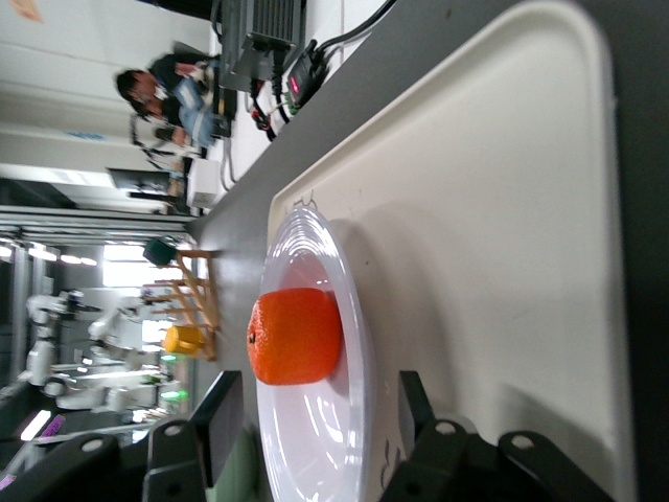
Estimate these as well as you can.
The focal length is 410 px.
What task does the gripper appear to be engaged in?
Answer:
Possibly picking up or placing a fruit.
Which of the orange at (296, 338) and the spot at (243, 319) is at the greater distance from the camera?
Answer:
The spot at (243, 319).
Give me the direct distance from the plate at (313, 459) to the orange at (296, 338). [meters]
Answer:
0.103 m.
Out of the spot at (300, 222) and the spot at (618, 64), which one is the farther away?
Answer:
The spot at (300, 222).
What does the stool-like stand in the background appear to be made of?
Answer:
It appears to be made of wood.
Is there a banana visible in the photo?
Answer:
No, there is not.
